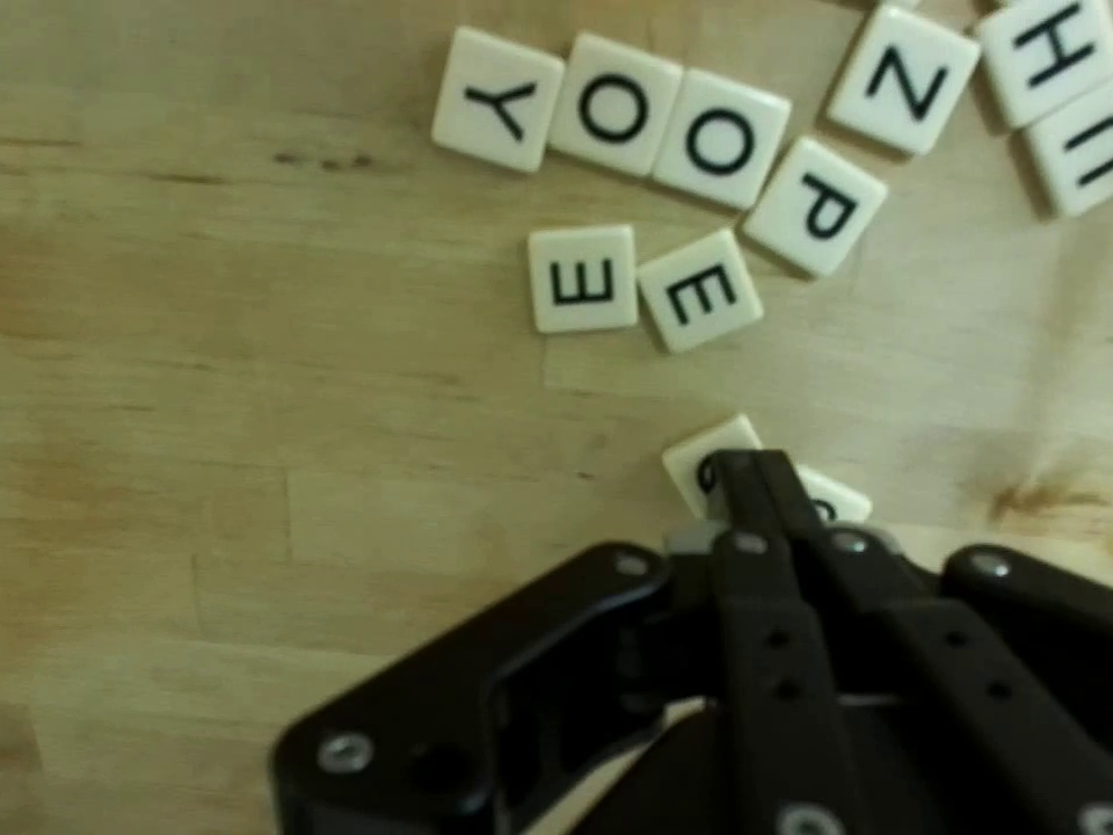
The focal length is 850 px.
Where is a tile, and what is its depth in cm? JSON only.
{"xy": [500, 82], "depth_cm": 13.9}
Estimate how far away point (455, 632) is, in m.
0.105
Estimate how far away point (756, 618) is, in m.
0.101
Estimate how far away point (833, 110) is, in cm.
14.1
